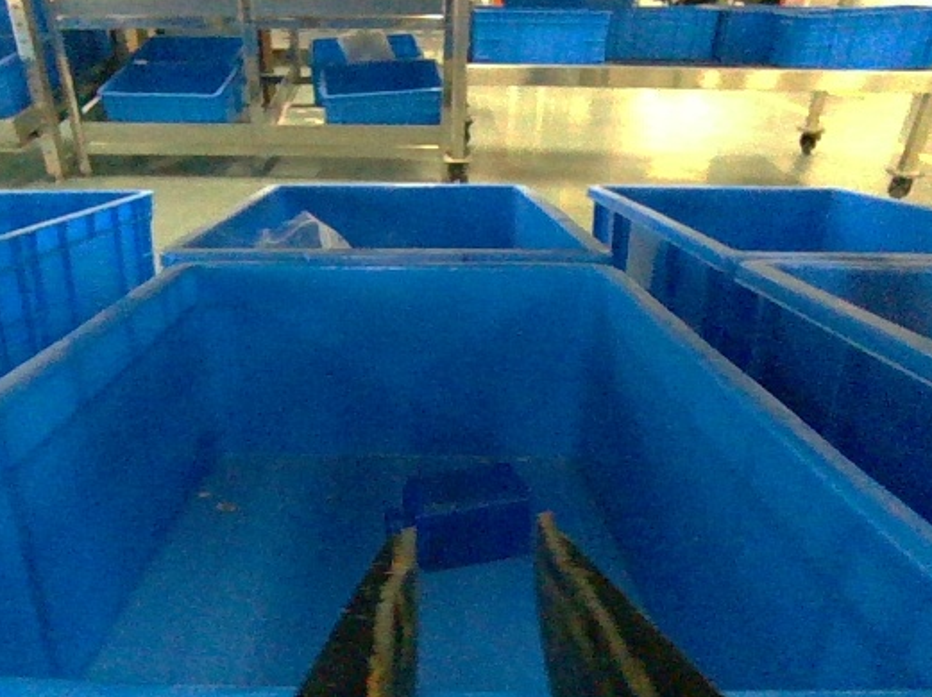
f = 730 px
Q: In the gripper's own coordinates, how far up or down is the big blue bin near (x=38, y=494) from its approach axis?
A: 4.7 inches down.
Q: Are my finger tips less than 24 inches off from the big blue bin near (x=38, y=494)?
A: Yes.
